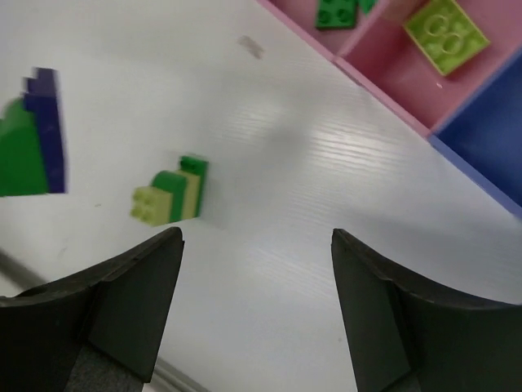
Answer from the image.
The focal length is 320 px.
Best lateral move for the gripper to clear the small green brick seen at (441, 28): left.
From the camera's view, the hand is located, with respect to the dark blue bin seen at (481, 139), on the left.
Vertical direction in the photo, the small green brick seen at (441, 28) to the dark blue bin seen at (481, 139): down.
